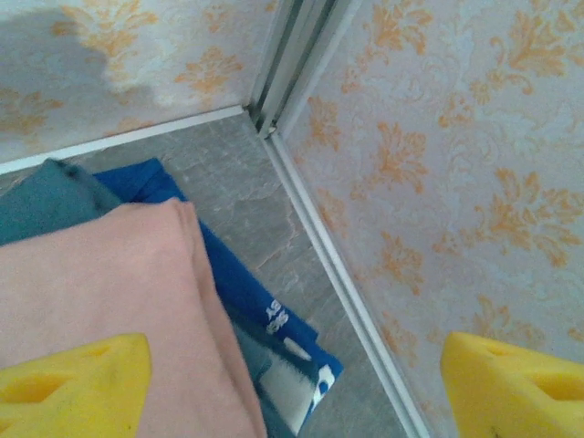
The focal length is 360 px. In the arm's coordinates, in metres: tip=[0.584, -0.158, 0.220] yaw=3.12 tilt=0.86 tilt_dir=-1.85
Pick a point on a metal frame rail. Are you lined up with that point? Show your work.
Metal frame rail: pixel (338, 265)
Going straight down, the gripper lands at: (240, 352)
Error right in the image: about 0.112 m
Error up in the image: about 0.083 m
Image right, in the arm's axes = (cos(yaw), sin(yaw)) = (cos(3.12), sin(3.12)) = (-1.000, 0.022)
Image up, in the arm's axes = (-sin(yaw), cos(yaw)) = (-0.022, -1.000)
Move = error right * image right + error up * image up = 0.112 * (-1.000, 0.022) + 0.083 * (-0.022, -1.000) = (-0.114, -0.081) m
Target = tip + move = (0.584, -0.158) + (-0.114, -0.081) = (0.470, -0.239) m
Length of the move = sqrt((-0.114)^2 + (-0.081)^2) = 0.140 m
Lined up (within 0.02 m)? 0.140 >= 0.02, so no
